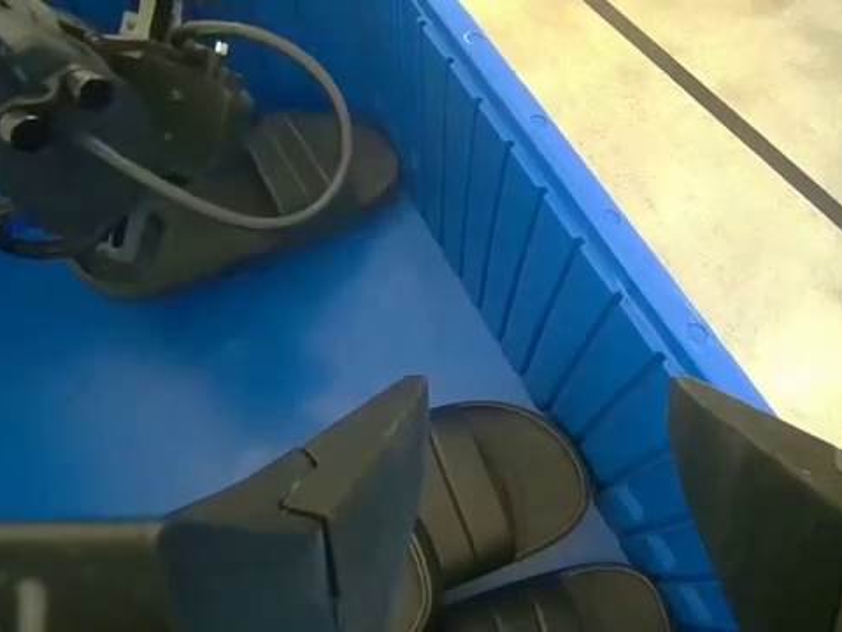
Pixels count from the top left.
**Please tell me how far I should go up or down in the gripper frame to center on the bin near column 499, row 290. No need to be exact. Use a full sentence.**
The up/down offset of the bin near column 499, row 290 from the tool axis, in the gripper's frame, is 65 millimetres down.

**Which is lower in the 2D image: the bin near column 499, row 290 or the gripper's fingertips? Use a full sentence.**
In the 2D image, the gripper's fingertips appear lower than the bin near column 499, row 290.

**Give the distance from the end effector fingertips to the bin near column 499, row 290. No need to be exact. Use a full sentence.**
From the end effector fingertips to the bin it is 276 millimetres.

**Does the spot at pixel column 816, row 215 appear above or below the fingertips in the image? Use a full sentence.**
The spot at pixel column 816, row 215 appears above the fingertips in the image.

